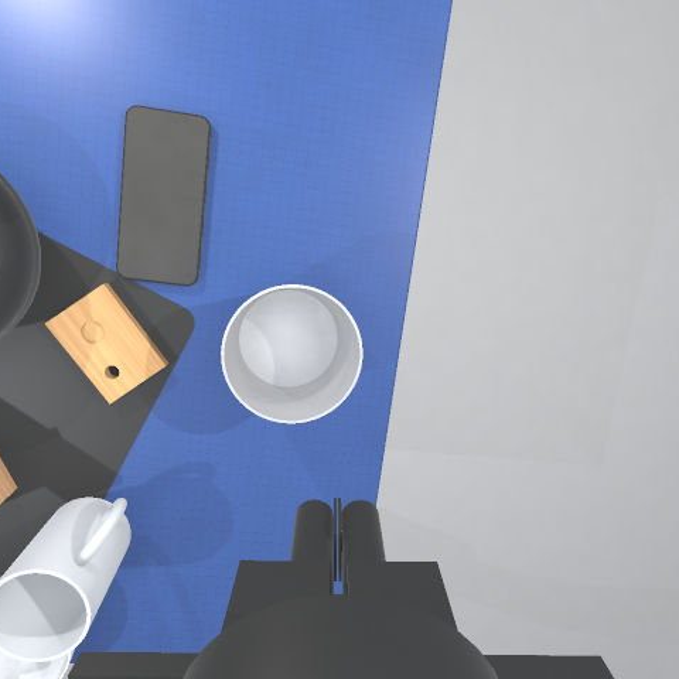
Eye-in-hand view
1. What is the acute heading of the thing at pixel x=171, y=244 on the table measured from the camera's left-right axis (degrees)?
83°
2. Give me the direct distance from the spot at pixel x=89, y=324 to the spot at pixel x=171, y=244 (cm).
10.2 centimeters
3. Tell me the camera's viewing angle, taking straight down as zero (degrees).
12°
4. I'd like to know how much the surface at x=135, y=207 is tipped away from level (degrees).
0°
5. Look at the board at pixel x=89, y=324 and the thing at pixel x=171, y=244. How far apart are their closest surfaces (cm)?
1.4 centimeters
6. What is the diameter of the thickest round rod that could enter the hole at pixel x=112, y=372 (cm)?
1.3 centimeters
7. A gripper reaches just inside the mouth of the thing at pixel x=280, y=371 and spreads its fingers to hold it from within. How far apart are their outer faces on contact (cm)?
10.6 centimeters
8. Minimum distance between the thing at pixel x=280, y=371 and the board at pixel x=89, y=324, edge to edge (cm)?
6.5 centimeters
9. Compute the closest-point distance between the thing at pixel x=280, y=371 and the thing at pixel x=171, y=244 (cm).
5.0 centimeters
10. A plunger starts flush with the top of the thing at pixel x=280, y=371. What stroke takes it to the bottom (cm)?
8.0 centimeters
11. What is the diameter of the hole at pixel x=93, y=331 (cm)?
2.0 centimeters
